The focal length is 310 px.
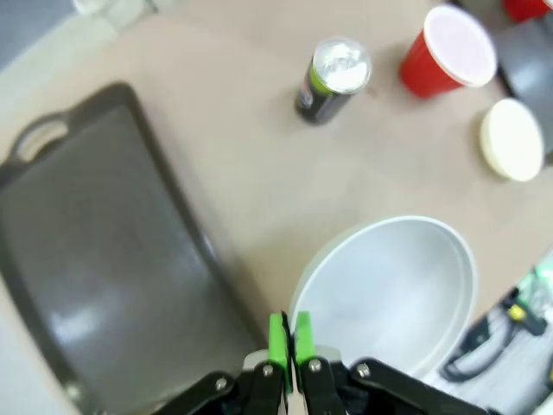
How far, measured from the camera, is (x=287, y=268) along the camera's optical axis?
0.336 metres

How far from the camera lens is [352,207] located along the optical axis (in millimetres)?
341

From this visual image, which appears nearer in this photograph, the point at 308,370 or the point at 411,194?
the point at 308,370

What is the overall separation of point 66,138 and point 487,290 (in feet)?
1.882

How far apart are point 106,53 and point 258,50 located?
18.2 centimetres

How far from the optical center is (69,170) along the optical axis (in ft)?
1.001

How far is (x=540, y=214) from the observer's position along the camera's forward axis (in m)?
0.358

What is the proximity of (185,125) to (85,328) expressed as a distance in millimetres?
263

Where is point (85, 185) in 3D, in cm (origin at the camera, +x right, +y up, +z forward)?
(-20.6, 3.2, 30.8)

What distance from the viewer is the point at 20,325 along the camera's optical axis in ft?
0.966

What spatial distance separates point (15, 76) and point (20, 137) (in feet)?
0.299

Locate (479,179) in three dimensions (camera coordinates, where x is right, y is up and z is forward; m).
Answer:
(0.276, 0.046, 0.347)

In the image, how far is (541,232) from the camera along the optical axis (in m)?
0.359

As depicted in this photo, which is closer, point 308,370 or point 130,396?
point 308,370

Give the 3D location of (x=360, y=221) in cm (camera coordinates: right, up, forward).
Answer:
(10.2, -0.8, 34.0)

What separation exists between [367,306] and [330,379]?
92 mm

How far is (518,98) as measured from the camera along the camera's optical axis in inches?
13.50

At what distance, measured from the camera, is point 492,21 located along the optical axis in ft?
1.095

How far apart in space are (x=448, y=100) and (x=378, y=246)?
0.974ft

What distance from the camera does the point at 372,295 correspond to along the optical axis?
17.1cm

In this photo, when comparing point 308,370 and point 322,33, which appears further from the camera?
point 322,33
